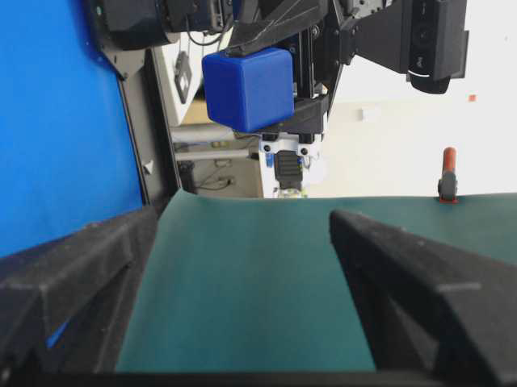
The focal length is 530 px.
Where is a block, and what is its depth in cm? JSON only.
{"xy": [246, 89], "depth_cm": 28.9}
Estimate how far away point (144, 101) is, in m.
0.848
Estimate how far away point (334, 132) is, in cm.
307.1
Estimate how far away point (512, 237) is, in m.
0.799
